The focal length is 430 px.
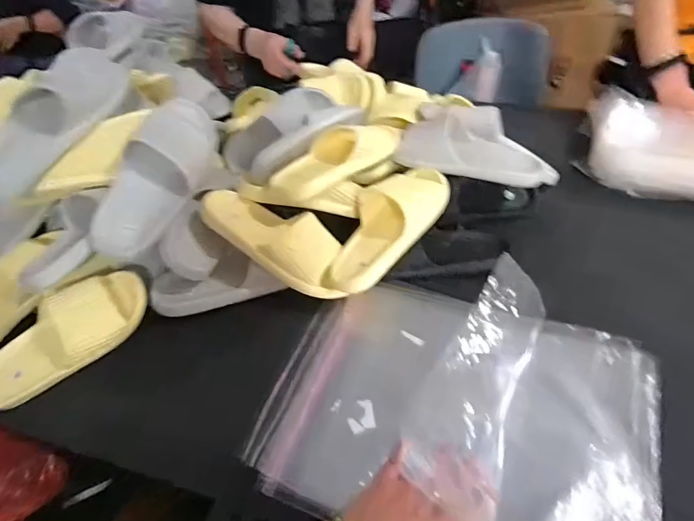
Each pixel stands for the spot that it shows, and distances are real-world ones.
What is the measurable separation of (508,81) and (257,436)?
4.868 feet

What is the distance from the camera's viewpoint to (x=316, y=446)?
49.1cm

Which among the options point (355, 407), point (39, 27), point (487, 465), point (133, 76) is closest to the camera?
point (487, 465)

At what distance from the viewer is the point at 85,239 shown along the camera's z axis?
1.929ft

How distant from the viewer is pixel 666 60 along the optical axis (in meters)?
0.826

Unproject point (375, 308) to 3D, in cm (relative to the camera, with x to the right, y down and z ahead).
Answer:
(3.9, 6.7, 59.5)

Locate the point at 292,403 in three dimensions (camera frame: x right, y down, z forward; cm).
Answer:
(-6.9, 18.0, 53.4)

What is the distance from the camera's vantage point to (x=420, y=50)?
1.644 m

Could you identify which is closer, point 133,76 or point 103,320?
point 103,320

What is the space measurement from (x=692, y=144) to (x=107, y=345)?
1.041m

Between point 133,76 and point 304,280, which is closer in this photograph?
point 304,280

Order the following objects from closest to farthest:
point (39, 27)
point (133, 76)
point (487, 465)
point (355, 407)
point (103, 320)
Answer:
point (487, 465) → point (355, 407) → point (103, 320) → point (133, 76) → point (39, 27)

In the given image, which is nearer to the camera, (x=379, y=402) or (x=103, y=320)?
(x=379, y=402)

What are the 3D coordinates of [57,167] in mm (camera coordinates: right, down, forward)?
(-437, -140, 640)

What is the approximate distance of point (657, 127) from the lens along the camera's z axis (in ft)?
2.615

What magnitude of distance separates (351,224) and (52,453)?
58.6 centimetres

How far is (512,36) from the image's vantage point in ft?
4.726

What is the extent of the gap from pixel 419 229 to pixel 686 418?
0.634 metres

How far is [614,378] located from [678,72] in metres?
0.700

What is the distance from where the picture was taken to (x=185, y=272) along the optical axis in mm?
645

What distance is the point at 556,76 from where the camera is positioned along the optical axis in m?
2.101

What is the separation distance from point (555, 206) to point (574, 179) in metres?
0.067

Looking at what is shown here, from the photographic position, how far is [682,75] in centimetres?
84.0
